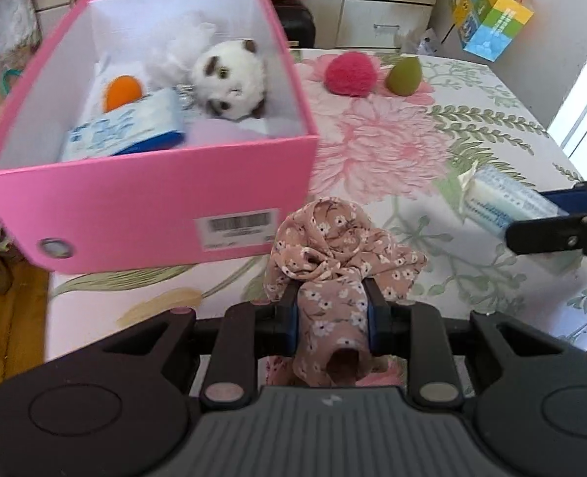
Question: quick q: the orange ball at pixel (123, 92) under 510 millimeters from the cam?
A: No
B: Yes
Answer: B

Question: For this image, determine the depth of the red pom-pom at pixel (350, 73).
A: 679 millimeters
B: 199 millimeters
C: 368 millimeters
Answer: C

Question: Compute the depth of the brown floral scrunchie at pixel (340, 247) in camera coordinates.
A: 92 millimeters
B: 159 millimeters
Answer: B

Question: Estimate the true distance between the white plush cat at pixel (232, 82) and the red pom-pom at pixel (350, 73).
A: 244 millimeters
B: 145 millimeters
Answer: B

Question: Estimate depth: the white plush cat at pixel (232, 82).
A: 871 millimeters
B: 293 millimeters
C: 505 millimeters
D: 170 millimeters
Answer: B

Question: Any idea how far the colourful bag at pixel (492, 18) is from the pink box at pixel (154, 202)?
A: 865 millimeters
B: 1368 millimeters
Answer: A

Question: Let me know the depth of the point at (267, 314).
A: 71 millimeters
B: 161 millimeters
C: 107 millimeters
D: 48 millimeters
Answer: C

